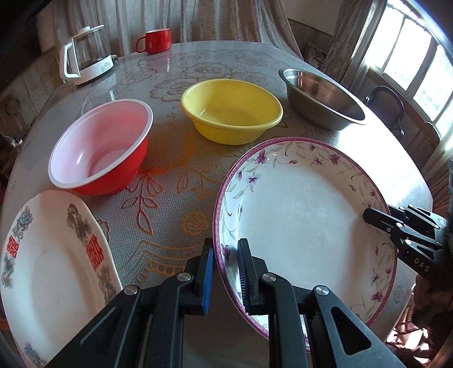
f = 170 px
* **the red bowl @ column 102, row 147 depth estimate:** 6.3in
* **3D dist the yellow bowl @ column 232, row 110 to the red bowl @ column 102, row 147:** 6.8in
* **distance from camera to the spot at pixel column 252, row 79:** 11.8in
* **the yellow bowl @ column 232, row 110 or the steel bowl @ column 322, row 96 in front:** the yellow bowl
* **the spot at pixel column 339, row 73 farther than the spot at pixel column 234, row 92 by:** 48.5in
